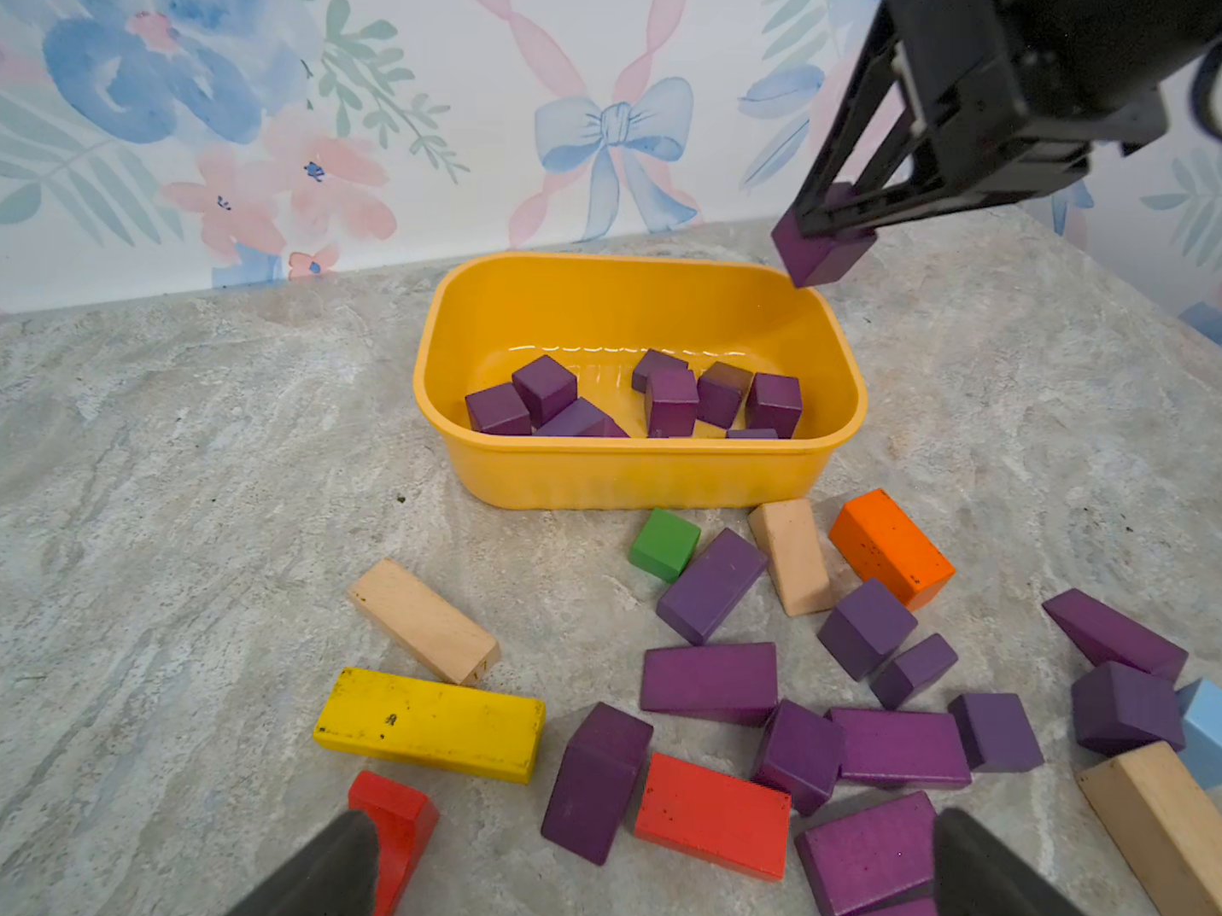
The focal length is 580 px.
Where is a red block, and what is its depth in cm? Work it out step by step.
Pixel: (714, 813)
Endpoints: (642, 795), (787, 841)
Size in pixels = √((787 − 642)² + (841 − 795)²) = 152 px
Real size ≈ 6.0 cm
Depth = focal length × real size ÷ size in pixels = 580 × 6.0 ÷ 152 = 22.9 cm
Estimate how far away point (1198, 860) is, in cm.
22.4
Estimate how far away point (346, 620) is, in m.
0.280
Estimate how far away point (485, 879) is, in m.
0.222
